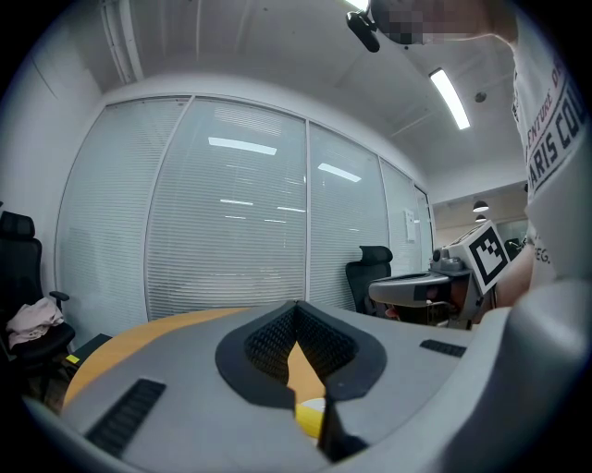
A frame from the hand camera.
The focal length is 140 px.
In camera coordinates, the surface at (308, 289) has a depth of 95.2 cm.
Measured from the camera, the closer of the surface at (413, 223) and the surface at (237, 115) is the surface at (237, 115).
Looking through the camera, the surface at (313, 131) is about 115.6 cm away.
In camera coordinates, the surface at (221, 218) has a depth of 79.6 cm.
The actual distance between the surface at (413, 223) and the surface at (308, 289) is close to 196.0 cm.
